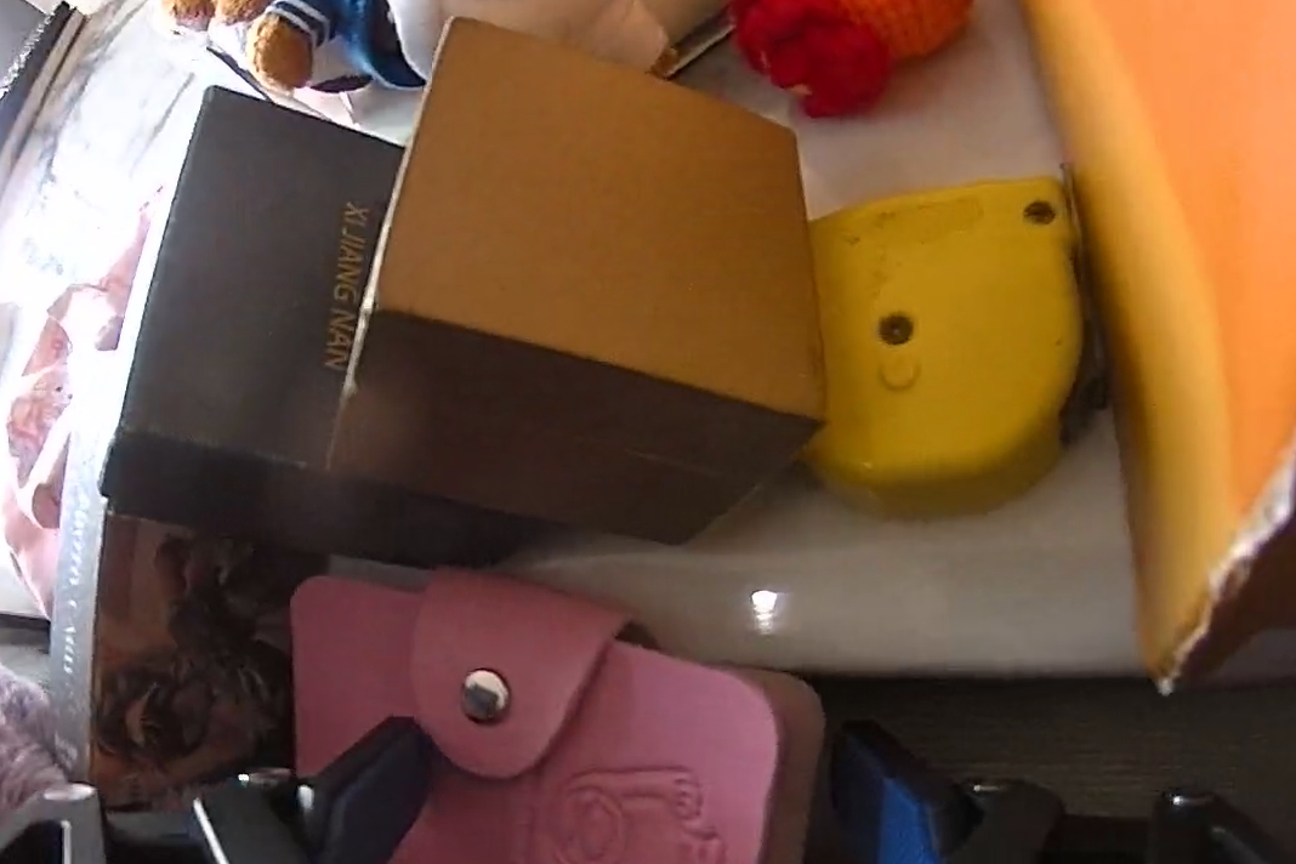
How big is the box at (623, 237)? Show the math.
Real size: about 6.9 cm
Opposite edges: (554, 520), (662, 81)
Size in the image = sqrt((662 - 554)^2 + (520 - 81)^2) = 452 px
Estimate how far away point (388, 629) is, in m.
0.163
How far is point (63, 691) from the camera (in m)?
0.153
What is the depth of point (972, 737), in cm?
12.7
